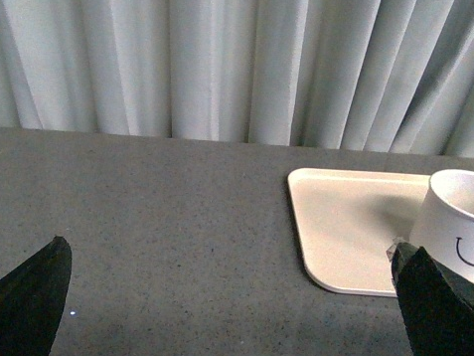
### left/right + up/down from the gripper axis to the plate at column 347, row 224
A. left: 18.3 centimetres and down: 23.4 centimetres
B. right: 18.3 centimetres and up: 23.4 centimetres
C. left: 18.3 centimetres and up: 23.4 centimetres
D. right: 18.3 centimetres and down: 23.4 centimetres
D. right: 18.3 centimetres and down: 23.4 centimetres

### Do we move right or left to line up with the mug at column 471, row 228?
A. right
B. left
A. right

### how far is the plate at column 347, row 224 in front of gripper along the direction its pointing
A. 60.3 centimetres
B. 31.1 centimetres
B. 31.1 centimetres

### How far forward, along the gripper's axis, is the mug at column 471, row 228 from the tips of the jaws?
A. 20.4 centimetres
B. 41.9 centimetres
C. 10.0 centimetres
A. 20.4 centimetres

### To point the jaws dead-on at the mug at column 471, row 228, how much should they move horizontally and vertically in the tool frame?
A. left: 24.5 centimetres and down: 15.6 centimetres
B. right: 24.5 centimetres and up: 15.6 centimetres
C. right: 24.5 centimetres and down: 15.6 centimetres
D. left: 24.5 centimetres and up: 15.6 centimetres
C. right: 24.5 centimetres and down: 15.6 centimetres

